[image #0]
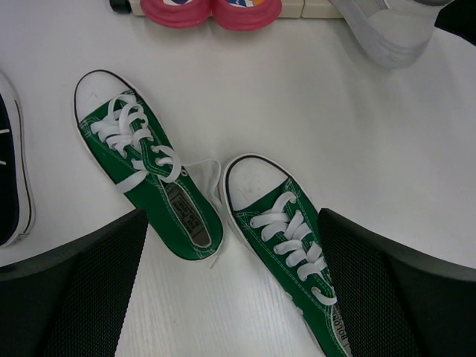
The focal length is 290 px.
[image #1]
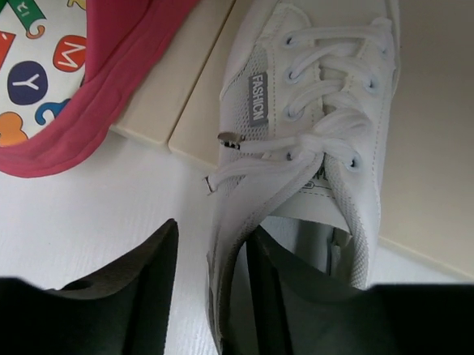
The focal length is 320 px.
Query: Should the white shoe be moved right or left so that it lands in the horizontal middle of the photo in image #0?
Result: left
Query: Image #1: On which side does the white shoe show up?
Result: right
